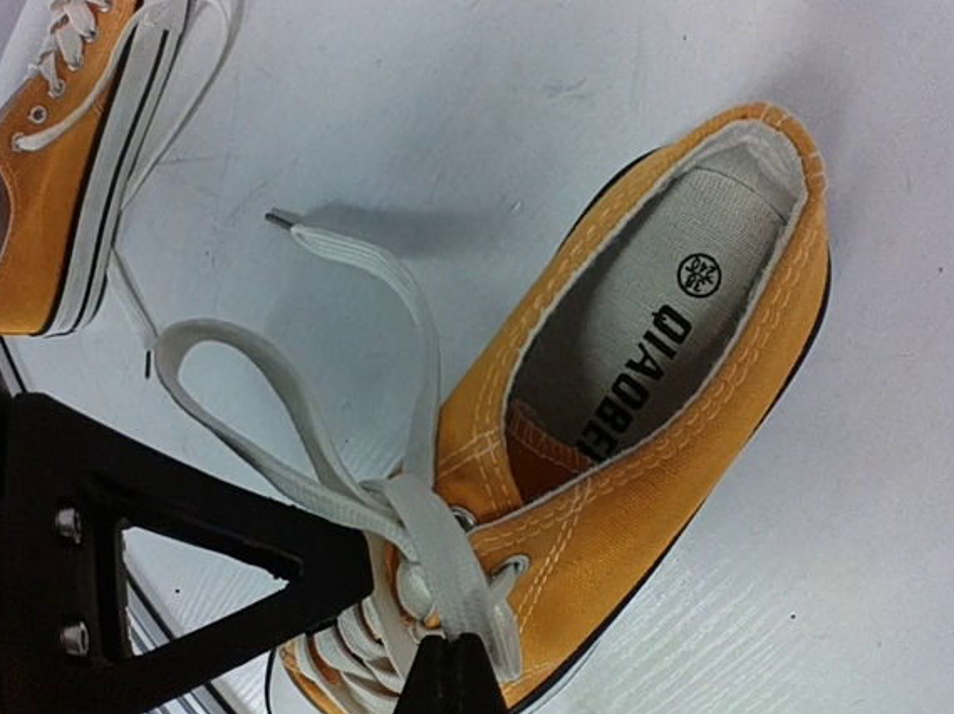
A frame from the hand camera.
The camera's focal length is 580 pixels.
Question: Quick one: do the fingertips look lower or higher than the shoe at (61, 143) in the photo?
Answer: lower

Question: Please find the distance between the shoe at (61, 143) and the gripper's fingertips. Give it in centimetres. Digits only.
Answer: 28.1

